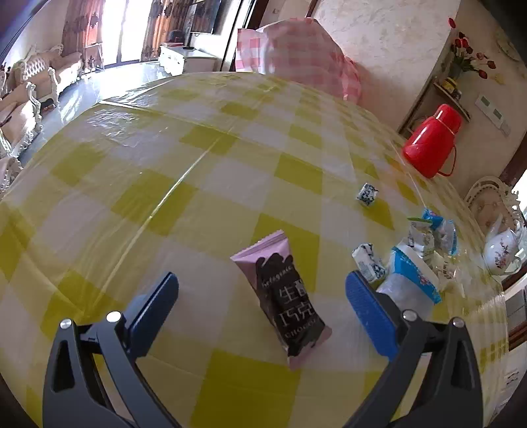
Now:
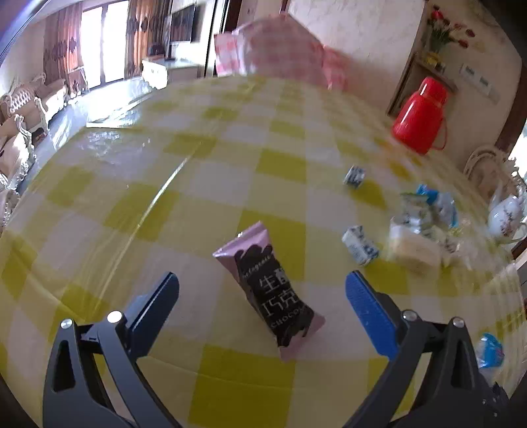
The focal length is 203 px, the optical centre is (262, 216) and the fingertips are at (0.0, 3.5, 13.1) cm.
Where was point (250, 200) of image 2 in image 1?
[267, 204]
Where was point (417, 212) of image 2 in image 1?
[422, 238]
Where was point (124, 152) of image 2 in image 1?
[138, 136]
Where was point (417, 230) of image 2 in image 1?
[420, 255]
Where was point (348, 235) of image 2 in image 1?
[359, 251]
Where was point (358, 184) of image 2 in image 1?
[370, 202]
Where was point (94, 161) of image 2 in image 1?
[106, 141]
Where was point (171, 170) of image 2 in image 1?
[189, 162]
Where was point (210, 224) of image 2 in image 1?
[226, 224]
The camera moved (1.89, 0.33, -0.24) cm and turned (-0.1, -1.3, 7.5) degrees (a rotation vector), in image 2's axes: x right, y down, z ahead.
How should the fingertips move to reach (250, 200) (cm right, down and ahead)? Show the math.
Same point in image 1: (267, 204)
Lens distortion: small
Without the rotation = (267, 204) rotated by (0.1, 1.3, -7.5) degrees = (270, 203)
Shift in x = 270 - 250 = 20 px
Pixels from centre = 270 - 262 = 8 px
Depth = (focal length · move right - pixels from centre · move ahead) / shift = (203 · 1.89 - 8 · (-0.24)) / 20 = (383.67 - (-1.92)) / 20 = 385.59 / 20 = 19.3 cm
Right of the camera = (x - centre x) · depth / focal length = (250 - 262) · 19.3 / 203 = -1.1 cm
Down from the camera = (y - centre y) · depth / focal length = (200 - 216) · 19.3 / 203 = -1.5 cm
From the fingertips = (right, down, depth) - fingertips = (-1.1, -1.5, 19.3) - (0.0, 3.5, 13.1) = (-1.1, -5.0, 6.2) cm
Would the fingertips close on that exact spot? no
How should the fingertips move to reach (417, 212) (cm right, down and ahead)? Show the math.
Same point in image 1: (422, 238)
Lens distortion: too large to triangulate
Estimated depth ≈ 18.8 cm
Right of the camera ≈ 18.2 cm
Down from the camera ≈ -0.4 cm
From the fingertips = (right, down, depth) - fingertips = (18.2, -0.4, 18.8) - (0.0, 3.5, 13.1) = (18.2, -3.9, 5.7) cm
Would the fingertips close on that exact spot? no
